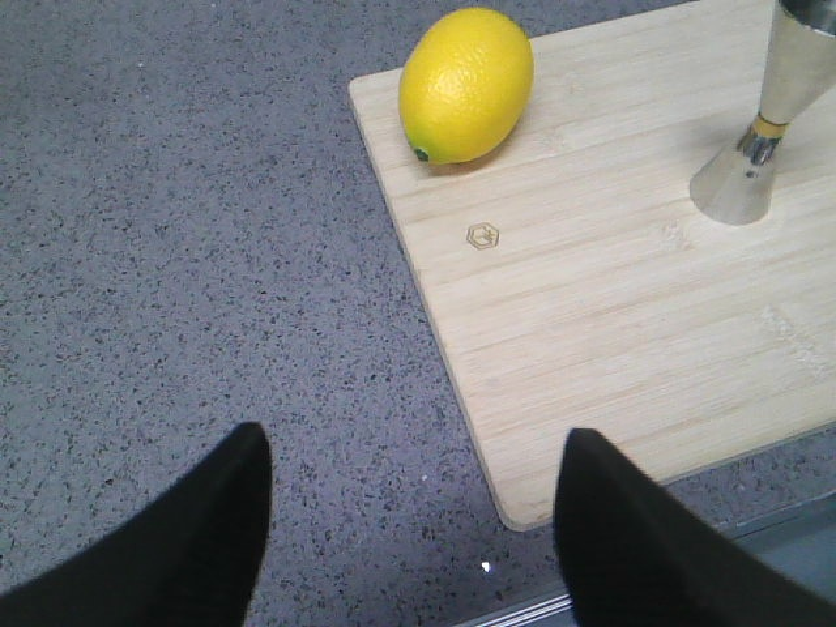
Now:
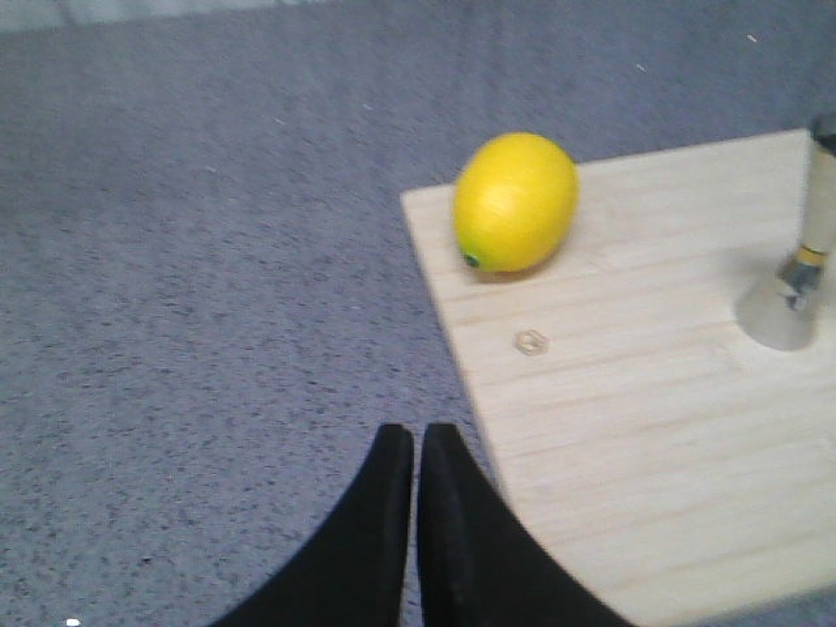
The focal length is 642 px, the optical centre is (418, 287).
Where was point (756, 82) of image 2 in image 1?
out of view
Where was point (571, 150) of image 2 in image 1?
[530, 20]
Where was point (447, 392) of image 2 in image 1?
[400, 292]
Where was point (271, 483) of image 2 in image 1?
[227, 397]
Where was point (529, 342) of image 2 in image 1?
[482, 236]
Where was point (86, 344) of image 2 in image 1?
[25, 266]
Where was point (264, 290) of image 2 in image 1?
[206, 198]
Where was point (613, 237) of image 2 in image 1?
[570, 116]
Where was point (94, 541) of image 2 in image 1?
[55, 467]
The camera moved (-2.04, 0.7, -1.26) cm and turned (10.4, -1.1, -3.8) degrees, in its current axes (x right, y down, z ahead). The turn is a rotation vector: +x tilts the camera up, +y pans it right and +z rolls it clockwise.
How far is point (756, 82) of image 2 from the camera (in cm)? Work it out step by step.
Same point in image 1: out of view, so can't triangulate
Estimated depth ≈ 55.6 cm
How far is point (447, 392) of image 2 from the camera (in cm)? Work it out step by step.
Same point in image 1: (400, 292)
Lens distortion: small
With the camera's turn undone = (400, 292) rotated by (-10.4, 1.1, 3.8) degrees = (408, 409)
Parallax in x = 408 − 447 = -39 px
Pixels from centre = 408 − 418 = -10 px
Depth = (focal length × move right − pixels from centre × move ahead) ÷ parallax = (642 × (-2.04) − (-10) × (-1.26)) ÷ (-39) = (-1309.68 − 12.6) ÷ (-39) = -1322.28 ÷ (-39) = 33.9 cm
